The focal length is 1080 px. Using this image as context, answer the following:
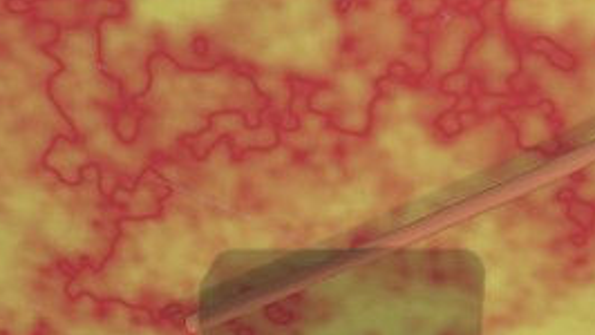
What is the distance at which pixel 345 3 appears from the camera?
0.703 feet

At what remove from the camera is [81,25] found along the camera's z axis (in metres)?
0.226

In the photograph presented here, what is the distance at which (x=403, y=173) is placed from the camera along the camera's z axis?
0.761 ft

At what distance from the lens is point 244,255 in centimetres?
24.9

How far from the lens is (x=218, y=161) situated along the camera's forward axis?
23.8 cm

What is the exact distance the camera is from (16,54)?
23.2 cm

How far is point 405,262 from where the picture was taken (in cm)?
24.4

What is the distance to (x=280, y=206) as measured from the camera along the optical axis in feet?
0.791

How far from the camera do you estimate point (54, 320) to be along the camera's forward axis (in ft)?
0.875
